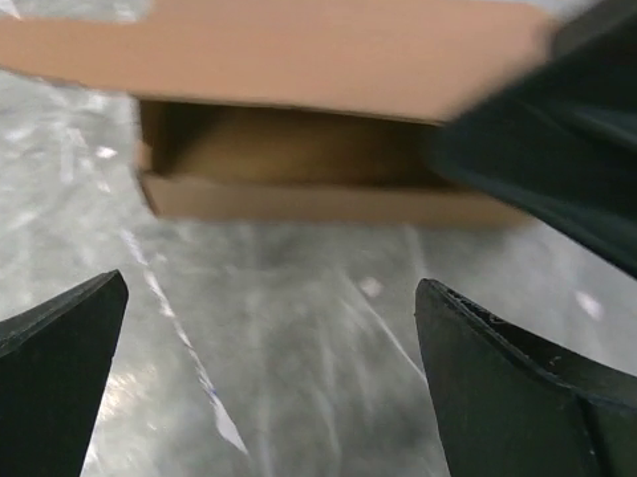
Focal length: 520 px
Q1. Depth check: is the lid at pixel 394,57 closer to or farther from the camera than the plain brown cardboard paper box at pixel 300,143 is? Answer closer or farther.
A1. Closer.

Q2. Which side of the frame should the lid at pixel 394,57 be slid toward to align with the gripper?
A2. Left.

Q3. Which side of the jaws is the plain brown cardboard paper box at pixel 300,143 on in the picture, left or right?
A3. Right.

